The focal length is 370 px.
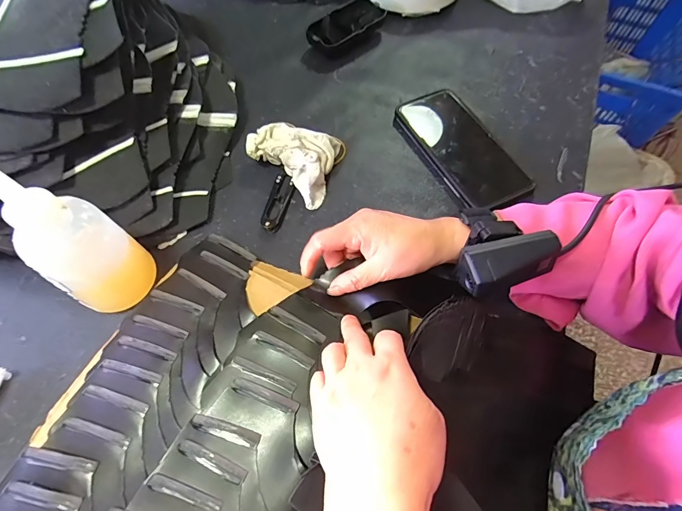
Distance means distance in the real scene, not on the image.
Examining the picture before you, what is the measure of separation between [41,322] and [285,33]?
45.2cm

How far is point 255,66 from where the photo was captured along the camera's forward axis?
18.70 inches

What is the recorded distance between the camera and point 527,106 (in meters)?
0.434

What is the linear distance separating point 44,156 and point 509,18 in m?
0.573

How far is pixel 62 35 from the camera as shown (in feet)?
0.932

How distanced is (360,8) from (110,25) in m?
0.338

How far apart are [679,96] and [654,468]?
127.4 centimetres

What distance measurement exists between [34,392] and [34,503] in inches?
3.35

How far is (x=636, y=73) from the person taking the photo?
49.90 inches

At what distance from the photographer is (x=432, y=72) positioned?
0.473m

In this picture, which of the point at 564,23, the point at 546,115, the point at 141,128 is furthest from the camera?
the point at 564,23

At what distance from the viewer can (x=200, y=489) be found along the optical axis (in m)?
0.239

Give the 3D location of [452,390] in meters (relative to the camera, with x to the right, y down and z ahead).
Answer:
(0.082, 0.099, 0.269)

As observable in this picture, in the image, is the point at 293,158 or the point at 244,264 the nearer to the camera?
the point at 244,264

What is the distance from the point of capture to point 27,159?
11.63 inches

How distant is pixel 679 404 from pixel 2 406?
1.476 feet

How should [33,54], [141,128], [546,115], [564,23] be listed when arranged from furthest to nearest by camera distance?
[564,23]
[546,115]
[141,128]
[33,54]

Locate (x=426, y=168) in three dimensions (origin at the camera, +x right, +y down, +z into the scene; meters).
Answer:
(0.092, -0.093, 0.394)

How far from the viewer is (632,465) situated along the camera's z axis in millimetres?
207

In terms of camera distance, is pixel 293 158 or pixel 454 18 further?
pixel 454 18

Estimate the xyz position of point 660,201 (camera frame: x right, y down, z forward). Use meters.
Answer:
(0.246, -0.042, 0.283)

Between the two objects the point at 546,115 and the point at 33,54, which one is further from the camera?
the point at 546,115

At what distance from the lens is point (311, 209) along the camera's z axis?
36.9 cm
